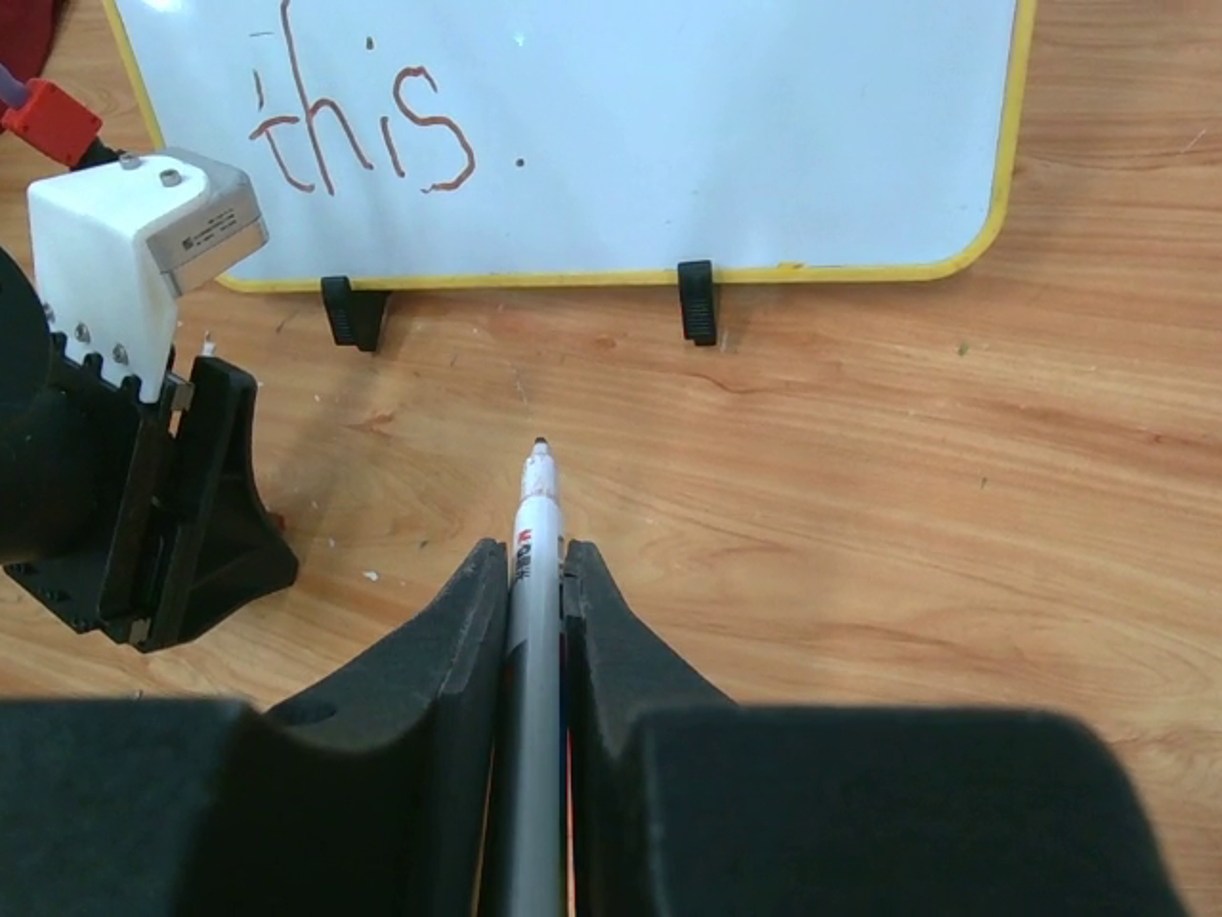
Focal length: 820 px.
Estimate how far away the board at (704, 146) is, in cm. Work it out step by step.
Physical span ≈ 33.5 cm
Endpoints: (172, 146), (1012, 146)
Span in pixels = 1012 - 172 = 840 px
Distance from the camera = focal length · physical span / span in pixels = 820 · 33.5 / 840 = 32.7 cm
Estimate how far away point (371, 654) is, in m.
0.09
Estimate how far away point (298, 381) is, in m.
0.39
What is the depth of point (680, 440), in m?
0.33
